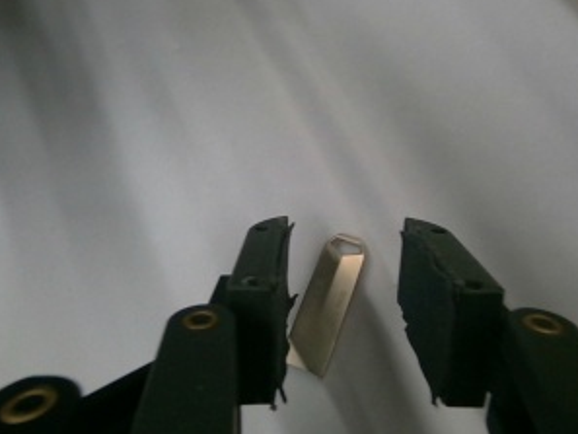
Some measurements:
<question>which is nearer, pixel (497, 244) or pixel (491, 308)
1) pixel (491, 308)
2) pixel (497, 244)</question>
<answer>1)</answer>
<question>Estimate how far from the lens pixel (569, 102) is.
1) 48 millimetres
2) 81 millimetres
3) 136 millimetres</question>
<answer>3)</answer>
<question>At what distance from the camera does pixel (121, 423) appear?
1) 126 millimetres
2) 61 millimetres</question>
<answer>2)</answer>
<question>Estimate depth: pixel (216, 191).
1) 90 millimetres
2) 138 millimetres
3) 38 millimetres
4) 59 millimetres</question>
<answer>2)</answer>
<question>Distance, pixel (312, 129) to pixel (216, 191)?
1) 38 millimetres
2) 57 millimetres</question>
<answer>1)</answer>
<question>Where along the depth axis is pixel (312, 129), counting from the camera?
1) 285 millimetres
2) 143 millimetres</question>
<answer>2)</answer>
